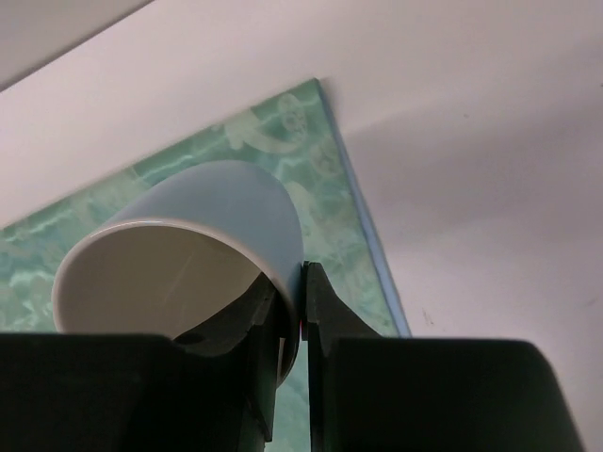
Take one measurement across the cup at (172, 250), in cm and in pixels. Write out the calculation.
Actual size ≈ 6.6 cm
Endpoints: (92, 233), (299, 279)
Size in the image = √((299 − 92)² + (279 − 233)²) = 212 px
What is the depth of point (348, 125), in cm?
31.5
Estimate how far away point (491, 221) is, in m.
0.29
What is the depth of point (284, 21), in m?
0.32
